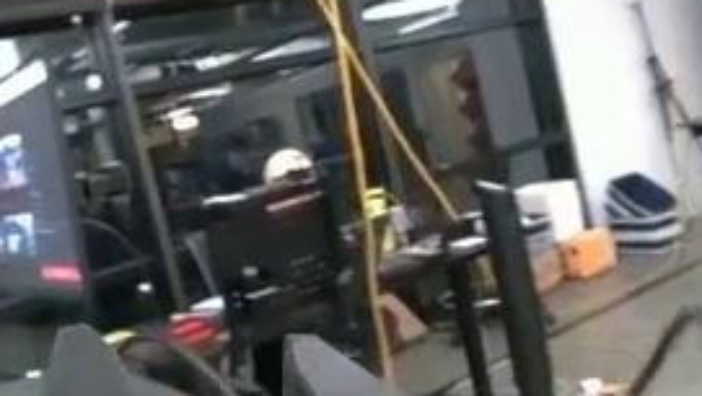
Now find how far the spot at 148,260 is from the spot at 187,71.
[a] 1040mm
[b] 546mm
[a] 1040mm
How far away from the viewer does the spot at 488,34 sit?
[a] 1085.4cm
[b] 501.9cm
[b] 501.9cm
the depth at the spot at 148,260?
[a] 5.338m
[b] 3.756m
[b] 3.756m
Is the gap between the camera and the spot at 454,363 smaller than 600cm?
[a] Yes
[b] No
[a] Yes
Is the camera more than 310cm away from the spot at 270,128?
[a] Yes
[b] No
[a] Yes
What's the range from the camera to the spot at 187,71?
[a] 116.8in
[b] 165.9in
[b] 165.9in
